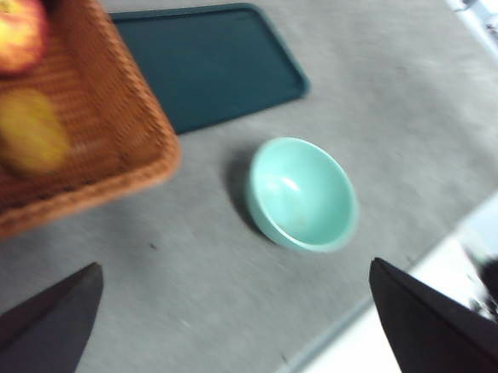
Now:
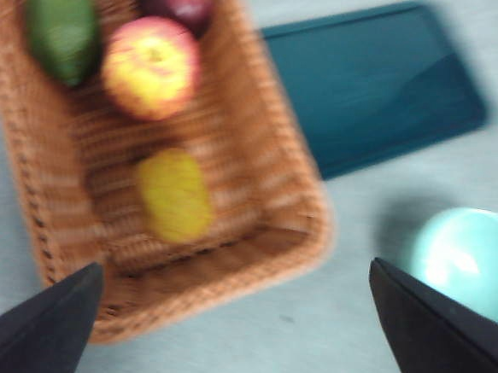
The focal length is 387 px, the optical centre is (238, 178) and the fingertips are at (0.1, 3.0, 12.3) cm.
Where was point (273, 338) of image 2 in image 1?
[141, 263]
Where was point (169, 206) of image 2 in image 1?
[23, 132]
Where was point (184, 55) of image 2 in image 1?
[30, 8]
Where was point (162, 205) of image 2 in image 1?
[15, 132]
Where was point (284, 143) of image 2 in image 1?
[130, 86]
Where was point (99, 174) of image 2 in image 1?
out of view
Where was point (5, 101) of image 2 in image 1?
out of view
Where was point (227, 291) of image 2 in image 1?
[84, 199]
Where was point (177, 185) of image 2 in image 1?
[30, 114]
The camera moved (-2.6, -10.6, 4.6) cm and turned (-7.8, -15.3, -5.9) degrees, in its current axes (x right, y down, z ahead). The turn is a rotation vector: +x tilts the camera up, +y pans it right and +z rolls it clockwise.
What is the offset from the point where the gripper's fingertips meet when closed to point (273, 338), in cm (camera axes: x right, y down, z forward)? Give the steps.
Same point in image 1: (141, 263)
Lens distortion: small
Without the rotation = (141, 263) rotated by (7.8, 15.3, 5.9) degrees = (242, 202)
Parallax in y = 202 − 338 = -136 px
Pixels from centre = 202 − 178 = 24 px
Depth = (focal length × move down − pixels from centre × move ahead) / parallax = (387 × (-10.6) − 24 × 4.6) / (-136) = (-4102.2 − 110.4) / (-136) = -4212.6 / (-136) = 31.0 cm
Right of the camera = (x − centre x) × depth / focal length = (273 − 238) × 31.0 / 387 = 2.8 cm
Down from the camera = (y − centre y) × depth / focal length = (338 − 178) × 31.0 / 387 = 12.8 cm
Offset = (right, down, depth) − fingertips = (2.8, 12.8, 31.0) − (0.1, 3.0, 12.3) = (2.7, 9.8, 18.7) cm
Between the fingers? no
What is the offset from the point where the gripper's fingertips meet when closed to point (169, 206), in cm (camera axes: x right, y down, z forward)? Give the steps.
Same point in image 1: (23, 132)
Lens distortion: small
Without the rotation = (23, 132) rotated by (7.8, 15.3, 5.9) degrees = (147, 69)
Parallax in y = 69 − 206 = -137 px
Pixels from centre = 69 − 178 = -109 px
Depth = (focal length × move down − pixels from centre × move ahead) / parallax = (387 × (-10.6) − (-109) × 4.6) / (-137) = (-4102.2 − (-501.4)) / (-137) = -3600.8 / (-137) = 26.3 cm
Right of the camera = (x − centre x) × depth / focal length = (169 − 238) × 26.3 / 387 = -4.7 cm
Down from the camera = (y − centre y) × depth / focal length = (206 − 178) × 26.3 / 387 = 1.9 cm
Offset = (right, down, depth) − fingertips = (-4.7, 1.9, 26.3) − (0.1, 3.0, 12.3) = (-4.8, -1.1, 14.0) cm
Between the fingers? no
